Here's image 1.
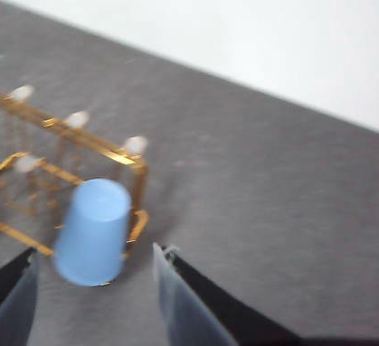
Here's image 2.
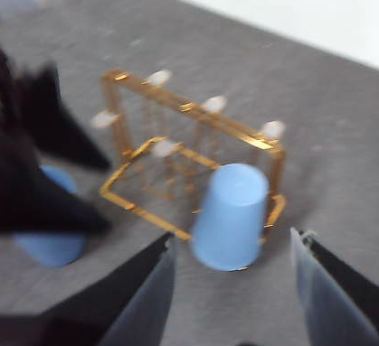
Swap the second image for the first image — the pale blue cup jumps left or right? left
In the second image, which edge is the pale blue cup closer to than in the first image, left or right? right
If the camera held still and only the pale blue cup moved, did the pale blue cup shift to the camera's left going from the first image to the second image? no
